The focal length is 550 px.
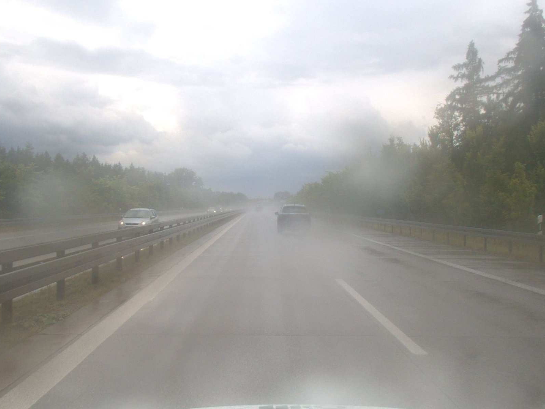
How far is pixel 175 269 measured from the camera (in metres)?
13.3

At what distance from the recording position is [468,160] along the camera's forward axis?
30081 mm

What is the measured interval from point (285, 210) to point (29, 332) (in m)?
20.5

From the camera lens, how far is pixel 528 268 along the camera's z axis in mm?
16684

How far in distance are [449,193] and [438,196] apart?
0.72 meters

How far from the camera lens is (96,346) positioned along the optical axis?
601 centimetres

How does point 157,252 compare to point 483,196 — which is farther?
point 483,196

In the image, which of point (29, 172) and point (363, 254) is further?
point (29, 172)

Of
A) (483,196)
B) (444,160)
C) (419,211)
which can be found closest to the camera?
(483,196)

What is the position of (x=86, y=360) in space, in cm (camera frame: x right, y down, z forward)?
(-187, 149, 554)

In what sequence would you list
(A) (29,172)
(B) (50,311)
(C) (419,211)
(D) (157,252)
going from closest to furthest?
(B) (50,311) → (D) (157,252) → (C) (419,211) → (A) (29,172)

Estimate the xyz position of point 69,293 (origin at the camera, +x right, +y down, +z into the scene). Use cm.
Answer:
(-358, 150, 970)

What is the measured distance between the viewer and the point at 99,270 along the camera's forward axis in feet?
34.9

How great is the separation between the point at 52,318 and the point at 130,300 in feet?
3.88

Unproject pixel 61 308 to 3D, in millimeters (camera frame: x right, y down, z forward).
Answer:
(-3221, 1503, 8390)

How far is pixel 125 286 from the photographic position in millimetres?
10641

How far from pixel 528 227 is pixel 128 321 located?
44.2 ft

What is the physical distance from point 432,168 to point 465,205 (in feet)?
17.8

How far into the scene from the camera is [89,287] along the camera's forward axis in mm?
10552

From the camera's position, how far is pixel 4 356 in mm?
5583

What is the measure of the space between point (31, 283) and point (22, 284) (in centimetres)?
60

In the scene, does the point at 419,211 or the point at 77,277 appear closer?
the point at 77,277

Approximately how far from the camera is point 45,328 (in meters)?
6.88
